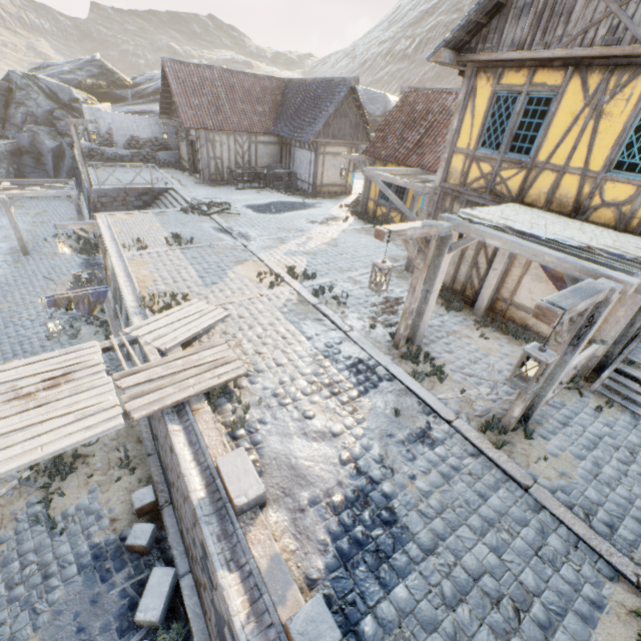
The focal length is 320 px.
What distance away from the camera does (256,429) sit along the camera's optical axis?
5352 mm

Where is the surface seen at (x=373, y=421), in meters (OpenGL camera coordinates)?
(0.94, -1.80, -5.74)

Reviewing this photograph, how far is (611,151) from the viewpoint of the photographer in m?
6.39

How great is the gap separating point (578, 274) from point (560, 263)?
29cm

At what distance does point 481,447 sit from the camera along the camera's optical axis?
5.44 metres

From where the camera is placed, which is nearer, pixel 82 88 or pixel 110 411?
pixel 110 411

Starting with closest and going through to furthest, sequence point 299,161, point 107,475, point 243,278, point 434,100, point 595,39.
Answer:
point 595,39 < point 107,475 < point 243,278 < point 434,100 < point 299,161

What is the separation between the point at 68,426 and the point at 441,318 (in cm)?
845

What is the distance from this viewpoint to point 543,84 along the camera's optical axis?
7.05m

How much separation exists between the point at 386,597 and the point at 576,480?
3.74m

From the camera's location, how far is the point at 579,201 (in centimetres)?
702

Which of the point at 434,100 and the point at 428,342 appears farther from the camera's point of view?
the point at 434,100

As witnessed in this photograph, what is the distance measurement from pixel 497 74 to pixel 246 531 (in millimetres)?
10621

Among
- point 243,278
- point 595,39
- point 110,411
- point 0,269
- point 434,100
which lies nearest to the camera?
point 110,411

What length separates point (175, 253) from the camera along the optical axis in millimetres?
10812

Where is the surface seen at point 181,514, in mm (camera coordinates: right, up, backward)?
(-2680, -3744, -6191)

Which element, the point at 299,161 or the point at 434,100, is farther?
the point at 299,161

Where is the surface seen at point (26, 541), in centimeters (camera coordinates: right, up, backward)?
(-593, -445, -646)

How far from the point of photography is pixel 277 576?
358 centimetres

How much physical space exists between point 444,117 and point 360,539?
15.4m

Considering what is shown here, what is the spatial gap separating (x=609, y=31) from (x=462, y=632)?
9.75 meters

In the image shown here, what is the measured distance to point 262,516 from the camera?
409 cm

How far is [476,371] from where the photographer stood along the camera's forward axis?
7.22 meters
